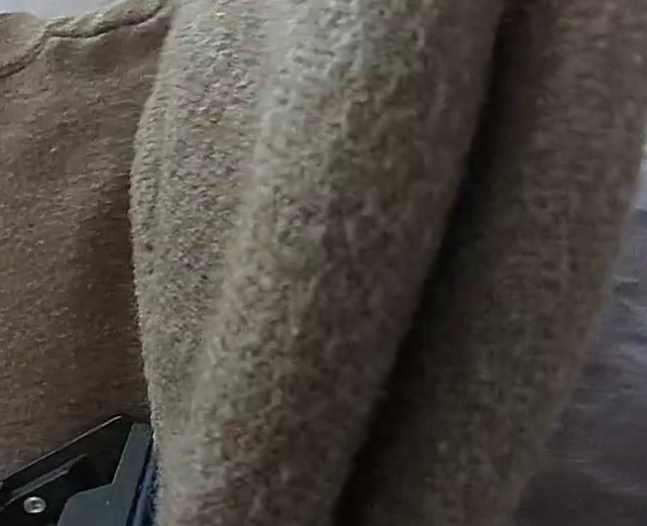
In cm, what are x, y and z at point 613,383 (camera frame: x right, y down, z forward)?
(7.1, 2.8, 13.4)

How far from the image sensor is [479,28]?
61 mm

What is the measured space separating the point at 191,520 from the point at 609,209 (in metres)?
0.058

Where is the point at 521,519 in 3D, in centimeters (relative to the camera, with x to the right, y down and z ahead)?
(5.6, 6.8, 14.9)

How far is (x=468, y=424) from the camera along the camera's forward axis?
0.065 m

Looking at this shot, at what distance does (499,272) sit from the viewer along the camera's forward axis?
0.064 metres

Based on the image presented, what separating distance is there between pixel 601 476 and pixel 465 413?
3.72 inches

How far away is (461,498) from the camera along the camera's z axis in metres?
0.065

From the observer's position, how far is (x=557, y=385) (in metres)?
0.065

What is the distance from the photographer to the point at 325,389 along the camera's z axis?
62 millimetres

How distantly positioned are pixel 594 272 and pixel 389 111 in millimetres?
28

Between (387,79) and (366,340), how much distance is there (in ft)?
0.087

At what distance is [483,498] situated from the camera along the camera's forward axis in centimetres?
6.5

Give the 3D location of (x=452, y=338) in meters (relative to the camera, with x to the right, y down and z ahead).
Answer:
(0.014, 0.008, 0.066)

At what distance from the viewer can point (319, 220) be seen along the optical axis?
61 millimetres

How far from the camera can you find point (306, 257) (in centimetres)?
6.2

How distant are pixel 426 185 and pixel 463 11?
1.9 cm

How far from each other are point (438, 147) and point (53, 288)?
0.437ft
